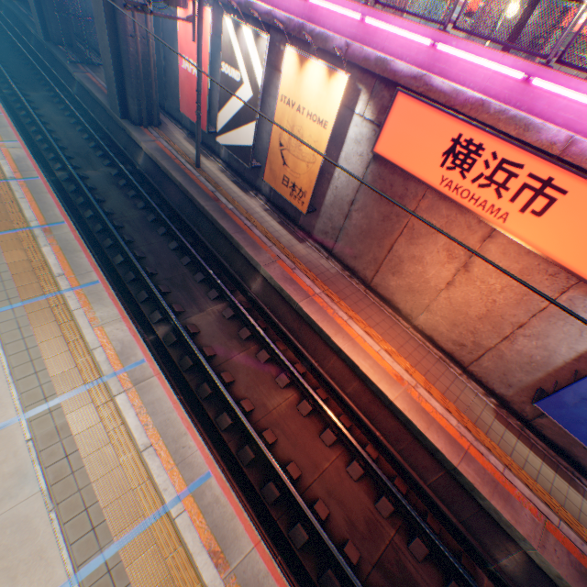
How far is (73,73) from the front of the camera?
1889cm

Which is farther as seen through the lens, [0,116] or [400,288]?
[0,116]

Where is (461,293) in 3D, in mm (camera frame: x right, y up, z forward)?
(4798, 13, 8367)

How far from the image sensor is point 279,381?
8.88 metres

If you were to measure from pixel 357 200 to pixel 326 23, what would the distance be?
17.2ft

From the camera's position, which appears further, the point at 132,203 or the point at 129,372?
the point at 132,203

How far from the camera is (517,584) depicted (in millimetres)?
6723

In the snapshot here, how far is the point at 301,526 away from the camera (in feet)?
21.3

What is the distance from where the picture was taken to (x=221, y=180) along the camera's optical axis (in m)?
13.9

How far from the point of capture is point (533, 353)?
7.56 m

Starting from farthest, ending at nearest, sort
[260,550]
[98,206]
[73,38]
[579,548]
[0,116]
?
[73,38], [0,116], [98,206], [579,548], [260,550]

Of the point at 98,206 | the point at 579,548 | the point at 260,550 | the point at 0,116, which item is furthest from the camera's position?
the point at 0,116

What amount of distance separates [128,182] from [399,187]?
40.3ft

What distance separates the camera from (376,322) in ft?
32.5

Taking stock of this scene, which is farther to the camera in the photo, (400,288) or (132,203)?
(132,203)

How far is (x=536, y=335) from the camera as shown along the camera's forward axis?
737 cm

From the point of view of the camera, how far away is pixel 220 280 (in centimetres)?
1120

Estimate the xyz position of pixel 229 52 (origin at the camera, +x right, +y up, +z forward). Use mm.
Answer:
(-2362, 8921, 10875)

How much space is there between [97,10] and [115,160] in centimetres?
623

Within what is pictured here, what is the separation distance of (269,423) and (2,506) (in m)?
5.22

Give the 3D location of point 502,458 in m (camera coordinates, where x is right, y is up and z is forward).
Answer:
(5.41, -4.27, 7.61)

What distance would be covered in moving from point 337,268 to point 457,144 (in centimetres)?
551

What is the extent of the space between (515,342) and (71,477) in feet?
34.1
